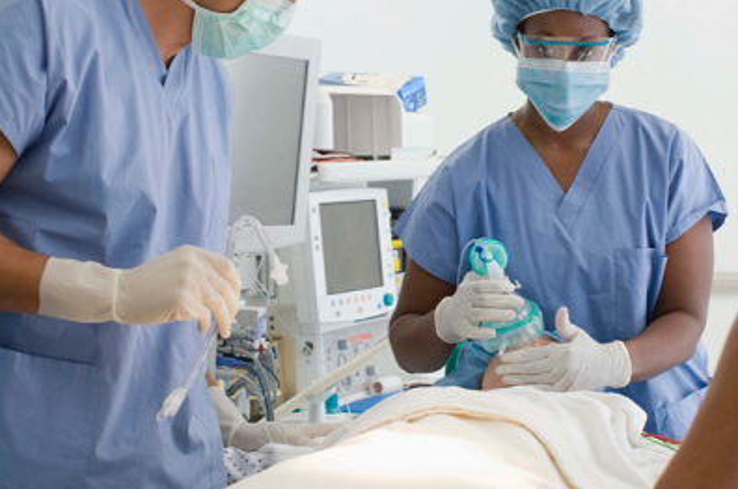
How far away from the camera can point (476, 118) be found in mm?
3594

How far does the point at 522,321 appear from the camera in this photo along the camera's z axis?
151 cm

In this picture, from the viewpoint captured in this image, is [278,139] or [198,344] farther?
[278,139]

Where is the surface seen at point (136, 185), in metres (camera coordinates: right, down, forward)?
(-0.31, -0.08, 1.24)

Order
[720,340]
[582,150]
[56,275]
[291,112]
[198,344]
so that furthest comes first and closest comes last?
[720,340], [291,112], [582,150], [198,344], [56,275]

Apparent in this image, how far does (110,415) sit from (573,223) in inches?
33.5

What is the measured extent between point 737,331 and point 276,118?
1.60 meters

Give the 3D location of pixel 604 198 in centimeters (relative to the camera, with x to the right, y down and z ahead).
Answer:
(43, -8, 161)

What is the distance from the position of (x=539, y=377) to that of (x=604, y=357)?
0.37 ft

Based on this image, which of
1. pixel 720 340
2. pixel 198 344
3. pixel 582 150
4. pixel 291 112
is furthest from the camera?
pixel 720 340

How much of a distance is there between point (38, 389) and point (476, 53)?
2703 millimetres

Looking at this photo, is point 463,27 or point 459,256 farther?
point 463,27

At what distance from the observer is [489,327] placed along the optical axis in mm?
1511

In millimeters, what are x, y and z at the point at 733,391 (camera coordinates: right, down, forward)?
(283, 114, 683)

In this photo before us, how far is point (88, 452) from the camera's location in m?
1.21

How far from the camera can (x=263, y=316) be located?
1.86m

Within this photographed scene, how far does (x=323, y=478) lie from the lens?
1039 mm

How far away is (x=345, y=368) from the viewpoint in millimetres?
1894

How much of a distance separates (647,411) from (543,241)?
1.17ft

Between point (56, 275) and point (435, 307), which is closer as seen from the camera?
point (56, 275)

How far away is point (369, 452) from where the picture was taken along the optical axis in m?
1.16

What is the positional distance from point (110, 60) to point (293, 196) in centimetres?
95

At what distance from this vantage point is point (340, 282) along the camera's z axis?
234 cm
